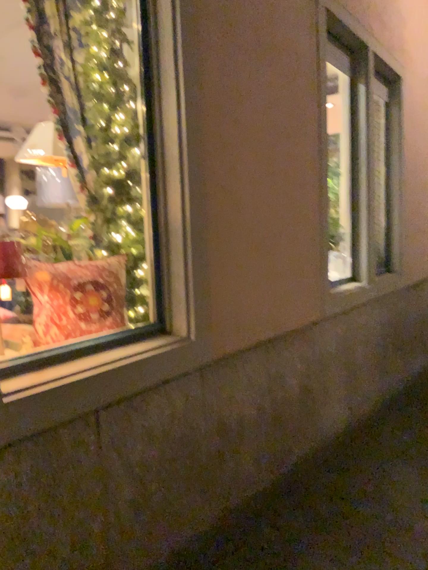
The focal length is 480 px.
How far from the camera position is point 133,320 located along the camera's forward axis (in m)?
2.24

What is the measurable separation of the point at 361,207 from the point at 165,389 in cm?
301

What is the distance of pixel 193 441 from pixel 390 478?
5.14 feet

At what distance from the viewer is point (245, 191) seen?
2.55 m

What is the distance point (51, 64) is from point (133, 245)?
901 millimetres

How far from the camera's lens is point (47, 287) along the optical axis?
6.42 ft

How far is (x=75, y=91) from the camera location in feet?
7.35

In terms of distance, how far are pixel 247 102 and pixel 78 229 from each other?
3.67ft

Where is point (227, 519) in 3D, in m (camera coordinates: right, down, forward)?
(0.07, 1.19, 2.37)

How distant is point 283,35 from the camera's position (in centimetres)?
285

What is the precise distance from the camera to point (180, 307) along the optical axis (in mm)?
2189

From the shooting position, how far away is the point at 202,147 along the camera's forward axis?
2.23 meters

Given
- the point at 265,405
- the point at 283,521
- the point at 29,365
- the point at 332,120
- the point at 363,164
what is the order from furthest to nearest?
the point at 363,164 > the point at 332,120 > the point at 265,405 > the point at 283,521 > the point at 29,365

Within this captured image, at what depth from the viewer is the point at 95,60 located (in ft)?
6.98

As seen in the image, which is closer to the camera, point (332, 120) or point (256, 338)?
point (256, 338)

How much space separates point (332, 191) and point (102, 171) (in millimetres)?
2453

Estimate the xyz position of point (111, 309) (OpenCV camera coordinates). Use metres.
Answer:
(-0.44, 0.13, 2.08)

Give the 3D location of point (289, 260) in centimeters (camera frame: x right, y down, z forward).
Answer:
(48, -11, 296)

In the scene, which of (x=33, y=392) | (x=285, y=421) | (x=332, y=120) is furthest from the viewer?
(x=332, y=120)

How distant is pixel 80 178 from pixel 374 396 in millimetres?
3263

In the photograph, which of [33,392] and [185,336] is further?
[185,336]

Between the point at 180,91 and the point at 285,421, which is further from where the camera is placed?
the point at 285,421

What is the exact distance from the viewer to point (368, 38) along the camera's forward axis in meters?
4.23
